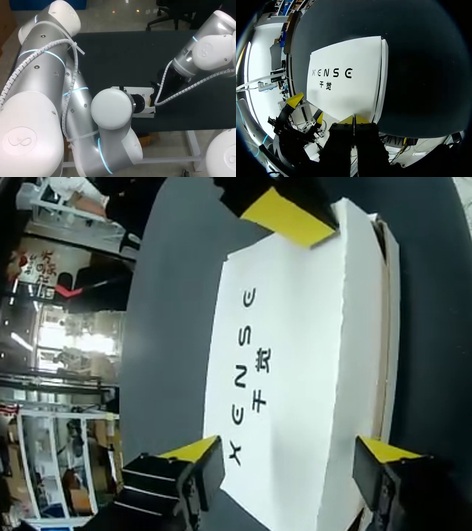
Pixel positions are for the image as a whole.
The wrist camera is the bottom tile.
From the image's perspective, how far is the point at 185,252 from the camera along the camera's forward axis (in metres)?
0.41

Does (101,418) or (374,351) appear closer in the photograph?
(374,351)

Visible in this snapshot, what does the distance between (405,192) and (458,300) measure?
9.9cm

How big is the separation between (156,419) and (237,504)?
0.23 metres

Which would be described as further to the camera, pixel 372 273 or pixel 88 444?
pixel 88 444

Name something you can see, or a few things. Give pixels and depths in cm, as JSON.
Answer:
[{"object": "white box", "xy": [295, 365], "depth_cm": 13.5}]

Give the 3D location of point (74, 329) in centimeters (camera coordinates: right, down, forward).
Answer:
(-271.6, -36.9, 368.3)

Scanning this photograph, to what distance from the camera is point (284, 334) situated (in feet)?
0.48

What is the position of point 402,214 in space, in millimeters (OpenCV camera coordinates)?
(118, -106, 142)

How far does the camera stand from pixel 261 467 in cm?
15.1

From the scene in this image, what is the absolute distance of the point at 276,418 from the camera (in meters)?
0.14

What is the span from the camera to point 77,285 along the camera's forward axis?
1688 millimetres

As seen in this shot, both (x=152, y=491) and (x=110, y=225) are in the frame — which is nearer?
(x=152, y=491)

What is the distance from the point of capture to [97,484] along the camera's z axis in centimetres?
250.6

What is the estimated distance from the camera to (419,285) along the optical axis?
13.4 centimetres

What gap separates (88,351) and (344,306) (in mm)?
4588

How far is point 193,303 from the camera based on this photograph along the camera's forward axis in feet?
1.18

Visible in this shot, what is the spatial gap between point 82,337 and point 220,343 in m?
4.44
